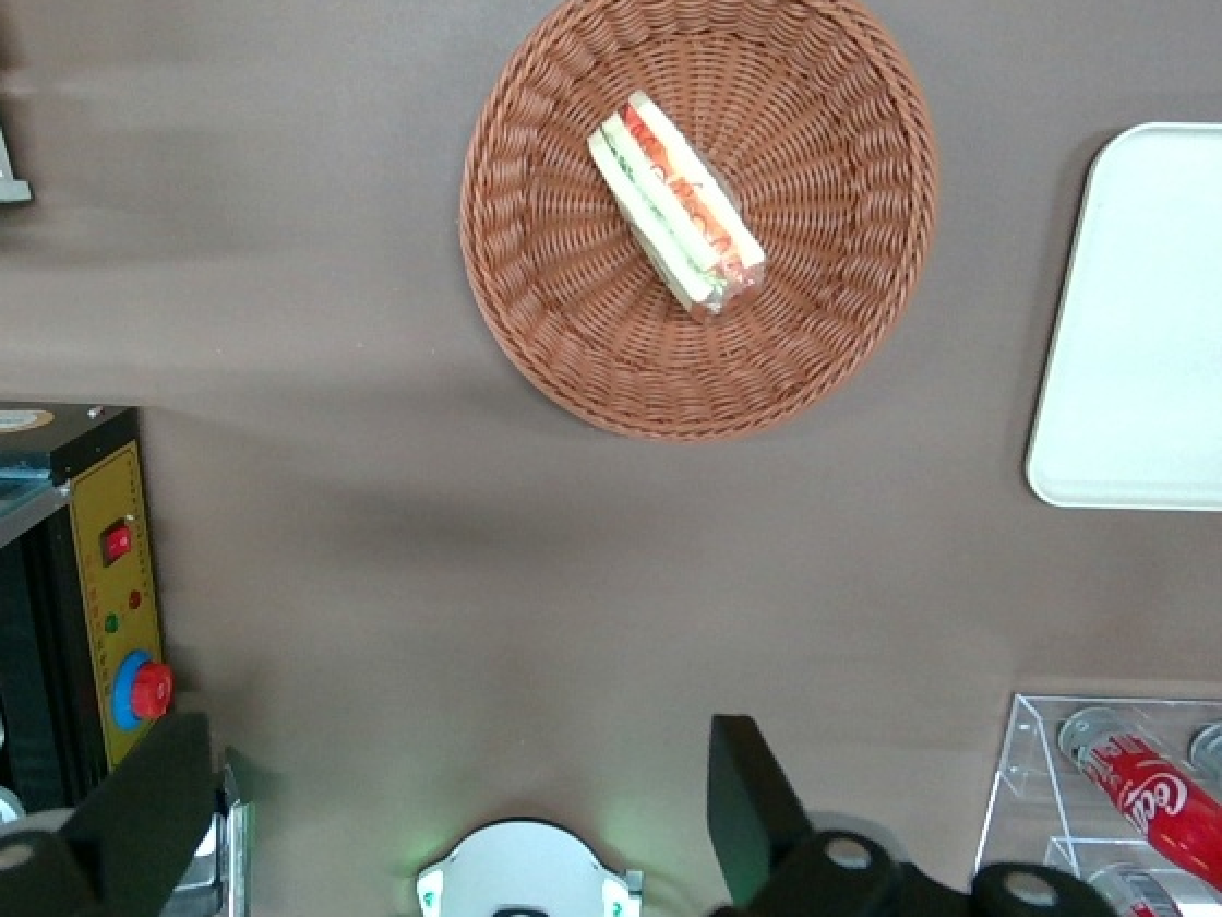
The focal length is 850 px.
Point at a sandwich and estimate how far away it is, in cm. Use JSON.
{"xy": [675, 206], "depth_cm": 48.6}
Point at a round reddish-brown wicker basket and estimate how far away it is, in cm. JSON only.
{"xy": [568, 291], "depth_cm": 58.5}
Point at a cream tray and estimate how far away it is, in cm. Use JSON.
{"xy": [1146, 315], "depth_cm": 58.5}
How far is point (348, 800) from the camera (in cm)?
74.5
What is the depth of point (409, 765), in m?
0.731
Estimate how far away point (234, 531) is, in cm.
66.7
